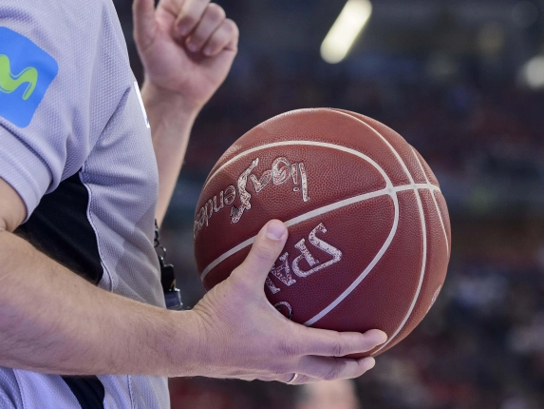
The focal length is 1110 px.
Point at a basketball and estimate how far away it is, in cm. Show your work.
Pixel: (329, 221)
Opposite edges: (215, 164), (443, 278)
Size in the image = sqrt((443 - 215)^2 + (278 - 164)^2) = 255 px
Actual size: about 24.0 cm
Distance from the camera = focal length * actual size / size in the image = 1110 * 24.0 / 255 = 104.5 cm
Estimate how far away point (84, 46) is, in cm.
90.5
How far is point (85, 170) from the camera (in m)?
0.945
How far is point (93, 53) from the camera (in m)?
0.914
